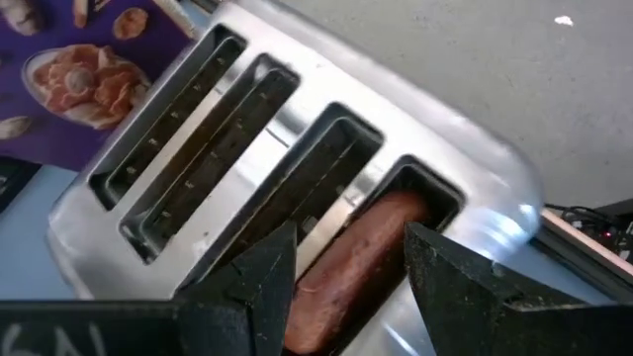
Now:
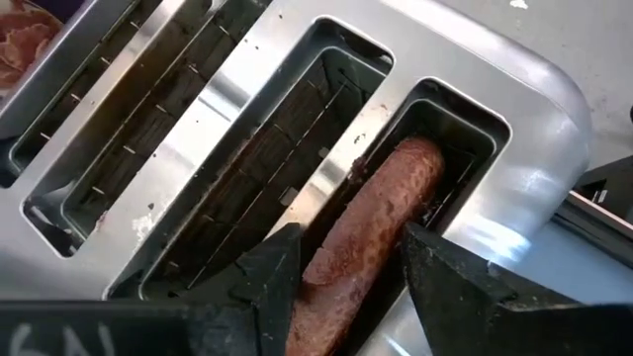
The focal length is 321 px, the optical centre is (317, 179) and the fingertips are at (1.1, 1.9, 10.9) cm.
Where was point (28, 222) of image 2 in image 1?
[121, 238]
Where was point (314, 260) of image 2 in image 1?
[307, 275]
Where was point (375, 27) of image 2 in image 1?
[373, 112]
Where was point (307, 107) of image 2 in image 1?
[324, 159]
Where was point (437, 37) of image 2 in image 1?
[416, 124]
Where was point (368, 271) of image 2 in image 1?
[348, 286]
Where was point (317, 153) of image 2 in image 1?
[335, 190]
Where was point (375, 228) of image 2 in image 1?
[354, 257]
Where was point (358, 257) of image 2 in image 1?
[340, 276]
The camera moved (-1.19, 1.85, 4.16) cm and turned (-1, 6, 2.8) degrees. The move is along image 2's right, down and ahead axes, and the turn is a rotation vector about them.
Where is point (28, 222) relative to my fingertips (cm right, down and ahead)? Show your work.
Match in image 1: (121, 238)
Lens distortion: small
With the camera's turn undone = (121, 238) rotated by (1, -6, -2.8) degrees = (76, 247)
Disparity in x = 76 − 28 = 48 px
Pixels from centre = 76 − 317 = -241 px
Depth = (focal length × move right − pixels from centre × move ahead) ÷ disparity = (321 × (-1.19) − (-241) × 4.16) ÷ 48 = (-381.99 − (-1002.56)) ÷ 48 = 620.57 ÷ 48 = 12.9 cm
Right of the camera ≈ -11.8 cm
Down from the camera ≈ 1.8 cm
Offset = (right, down, depth) − fingertips = (-11.8, 1.8, 12.9) − (1.1, 1.9, 10.9) = (-12.9, -0.1, 2.0) cm
If I closed now, would that point be between the fingertips? no
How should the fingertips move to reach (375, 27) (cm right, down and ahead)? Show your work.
Match in image 1: (373, 112)
Lens distortion: small
With the camera's turn undone = (373, 112) rotated by (1, -6, -2.8) degrees = (336, 105)
Disparity in y = 105 − 27 = 78 px
Pixels from centre = 105 − 179 = -74 px
Depth = (focal length × move down − pixels from centre × move ahead) ÷ disparity = (321 × 1.85 − (-74) × 4.16) ÷ 78 = (593.85 − (-307.84)) ÷ 78 = 901.69 ÷ 78 = 11.6 cm
Right of the camera = (x − centre x) × depth ÷ focal length = (375 − 317) × 11.6 ÷ 321 = 2.1 cm
Down from the camera = (y − centre y) × depth ÷ focal length = (27 − 179) × 11.6 ÷ 321 = -5.5 cm
Offset = (right, down, depth) − fingertips = (2.1, -5.5, 11.6) − (1.1, 1.9, 10.9) = (1.0, -7.4, 0.7) cm
If I closed now, would that point be between the fingertips? no
